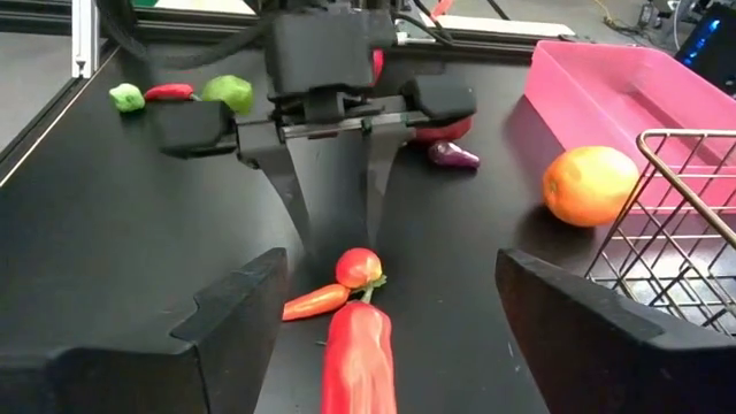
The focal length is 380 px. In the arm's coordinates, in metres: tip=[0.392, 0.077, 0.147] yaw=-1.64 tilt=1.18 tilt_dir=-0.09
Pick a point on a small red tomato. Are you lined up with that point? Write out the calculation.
Small red tomato: at (359, 270)
Going straight down, the gripper lands: below the picture
Error right in the picture ≈ -0.006 m
Error up in the picture ≈ 0.090 m
Picture right, in the arm's axes = (cos(yaw), sin(yaw)) = (cos(-1.64), sin(-1.64)) = (-0.069, -0.998)
Picture up, in the arm's axes = (-sin(yaw), cos(yaw)) = (0.998, -0.069)
Move = error right × picture right + error up × picture up = -0.006 × (-0.069, -0.998) + 0.090 × (0.998, -0.069) = (0.090, 0.000) m
Target = tip + move = (0.392, 0.077) + (0.090, 0.000) = (0.482, 0.077) m
Length of the move = √(0.090² + 0.000²) = 0.090 m
Lined up (within 0.02 m)? 0.090 ≥ 0.02, so no
